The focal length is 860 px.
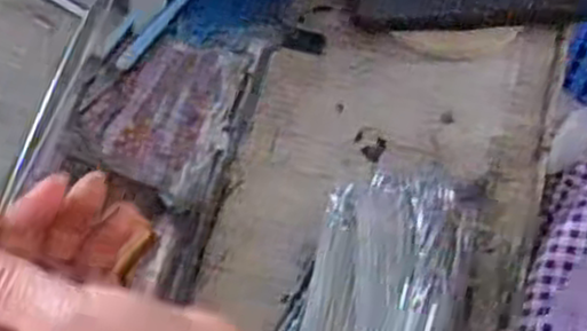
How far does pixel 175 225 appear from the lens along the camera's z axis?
0.46 meters

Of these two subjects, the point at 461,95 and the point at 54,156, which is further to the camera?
the point at 461,95

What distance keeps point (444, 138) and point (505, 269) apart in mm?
91

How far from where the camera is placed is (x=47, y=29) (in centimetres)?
55.6

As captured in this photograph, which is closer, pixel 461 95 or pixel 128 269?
pixel 128 269

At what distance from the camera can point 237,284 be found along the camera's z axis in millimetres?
490

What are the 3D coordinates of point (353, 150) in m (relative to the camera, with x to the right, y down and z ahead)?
(0.037, -0.009, 0.525)

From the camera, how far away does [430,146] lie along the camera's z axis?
529 mm

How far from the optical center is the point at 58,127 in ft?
1.58

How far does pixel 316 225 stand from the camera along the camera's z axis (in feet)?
1.65

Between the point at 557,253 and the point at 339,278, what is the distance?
4.75 inches

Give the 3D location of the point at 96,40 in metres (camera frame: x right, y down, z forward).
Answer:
(-0.113, -0.072, 0.499)

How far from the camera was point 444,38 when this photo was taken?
54.6cm

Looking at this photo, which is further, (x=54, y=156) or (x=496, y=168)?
(x=496, y=168)

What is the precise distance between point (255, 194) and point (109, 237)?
10.2 centimetres

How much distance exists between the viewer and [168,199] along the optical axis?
467 millimetres

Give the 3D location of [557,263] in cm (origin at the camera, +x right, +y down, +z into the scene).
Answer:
(14.4, 5.4, 46.4)

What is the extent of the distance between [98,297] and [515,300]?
0.868 feet

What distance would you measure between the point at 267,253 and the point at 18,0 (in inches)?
9.33

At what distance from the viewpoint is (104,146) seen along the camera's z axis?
1.568 ft

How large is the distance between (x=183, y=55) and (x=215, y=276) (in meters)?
0.13
